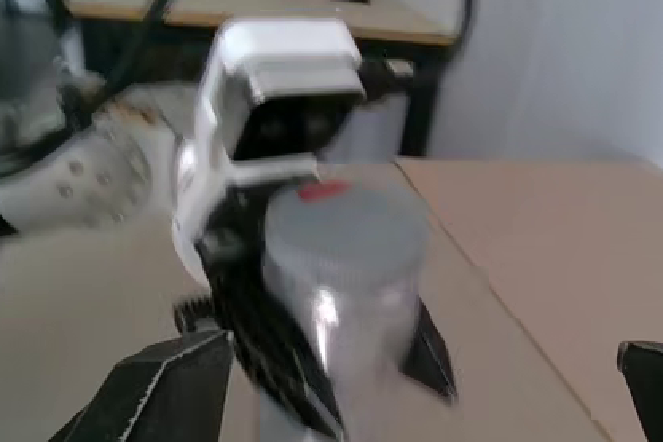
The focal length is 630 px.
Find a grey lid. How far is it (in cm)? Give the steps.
Pixel: (335, 235)
Edges: (264, 226), (424, 243)
Span in pixels = sqrt((424 - 264)^2 + (243 - 226)^2) = 161 px
Actual span: about 4.7 cm
Distance = focal length * actual span / span in pixels = 630 * 4.7 / 161 = 18.4 cm
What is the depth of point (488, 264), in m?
0.587
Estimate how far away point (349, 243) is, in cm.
17.9
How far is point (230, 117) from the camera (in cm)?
19.2
